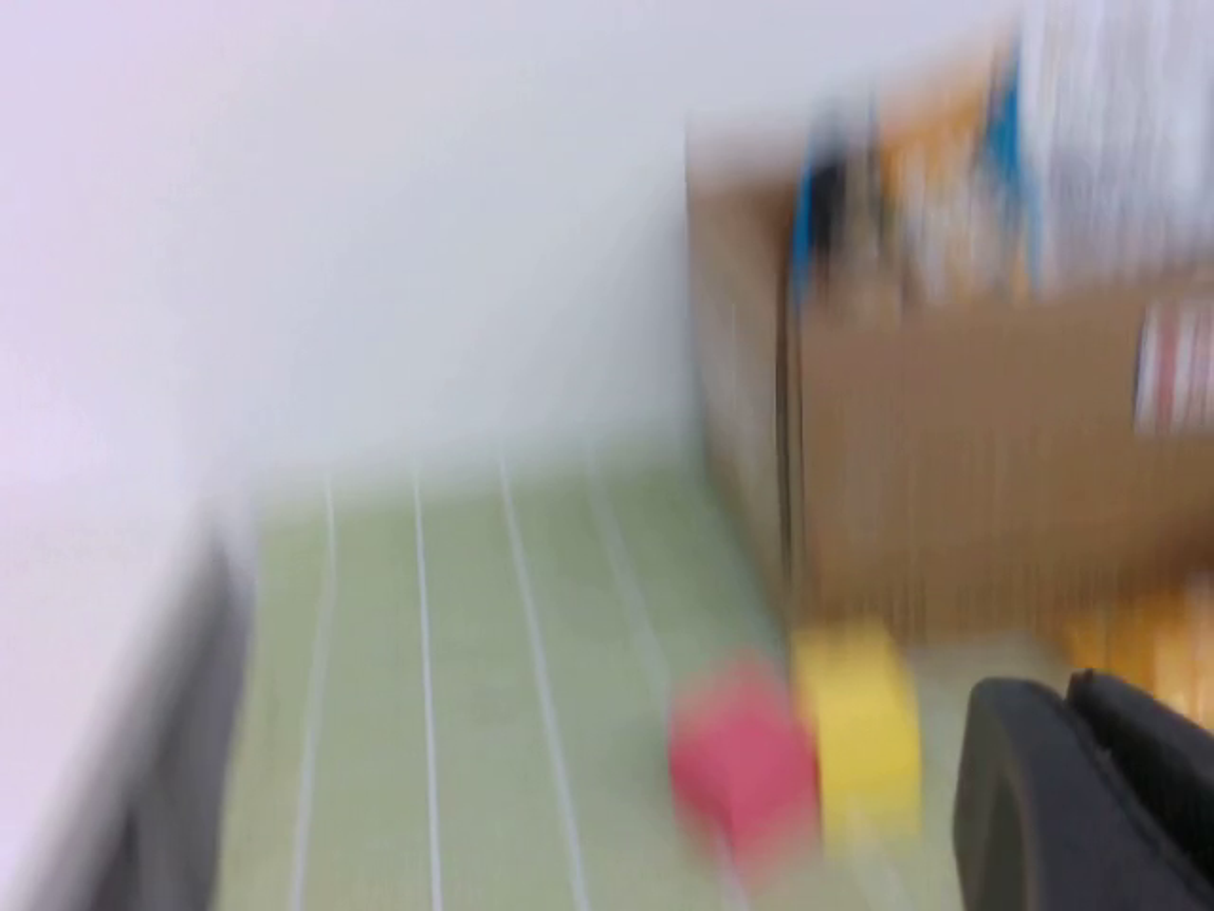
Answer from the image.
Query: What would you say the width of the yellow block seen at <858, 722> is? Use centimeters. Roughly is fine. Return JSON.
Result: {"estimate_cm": 4}
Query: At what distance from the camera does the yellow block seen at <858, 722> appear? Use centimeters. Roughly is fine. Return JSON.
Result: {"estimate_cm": 41}
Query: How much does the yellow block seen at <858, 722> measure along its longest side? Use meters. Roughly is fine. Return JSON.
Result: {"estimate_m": 0.09}
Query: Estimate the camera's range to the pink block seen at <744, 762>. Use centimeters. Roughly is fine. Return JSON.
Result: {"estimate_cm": 39}
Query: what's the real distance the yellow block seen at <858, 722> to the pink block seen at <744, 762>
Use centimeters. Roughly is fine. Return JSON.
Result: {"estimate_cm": 4}
